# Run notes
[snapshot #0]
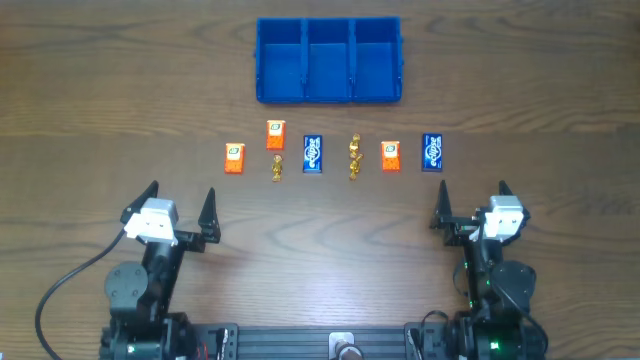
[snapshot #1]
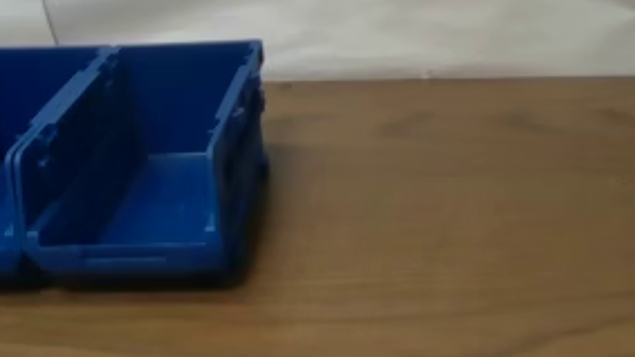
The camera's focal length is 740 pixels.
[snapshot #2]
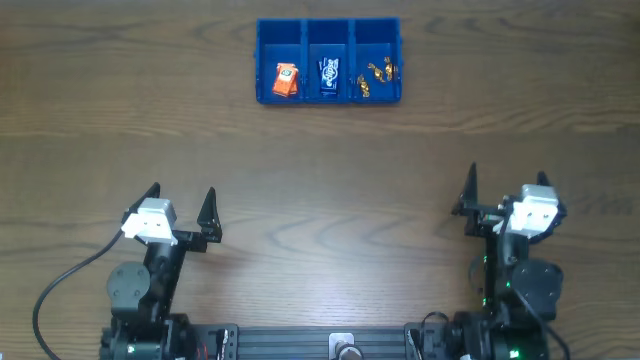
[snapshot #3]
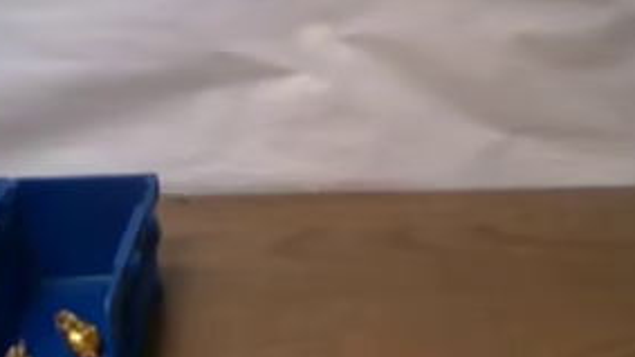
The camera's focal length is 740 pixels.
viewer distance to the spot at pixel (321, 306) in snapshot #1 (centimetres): 37.7
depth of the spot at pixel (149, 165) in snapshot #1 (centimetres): 51.1
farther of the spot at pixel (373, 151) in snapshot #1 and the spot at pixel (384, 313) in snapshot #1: spot at pixel (373, 151) in snapshot #1
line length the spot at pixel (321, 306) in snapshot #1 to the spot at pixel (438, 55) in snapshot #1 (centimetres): 28.9
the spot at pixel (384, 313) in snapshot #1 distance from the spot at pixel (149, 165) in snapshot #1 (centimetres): 21.9
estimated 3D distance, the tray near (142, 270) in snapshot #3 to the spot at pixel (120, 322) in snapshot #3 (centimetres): 5.5
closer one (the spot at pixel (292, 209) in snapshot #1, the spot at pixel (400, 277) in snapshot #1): spot at pixel (400, 277) in snapshot #1
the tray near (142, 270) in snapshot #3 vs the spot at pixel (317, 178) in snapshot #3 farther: spot at pixel (317, 178) in snapshot #3
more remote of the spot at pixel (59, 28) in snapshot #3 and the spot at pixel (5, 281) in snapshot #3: spot at pixel (59, 28) in snapshot #3
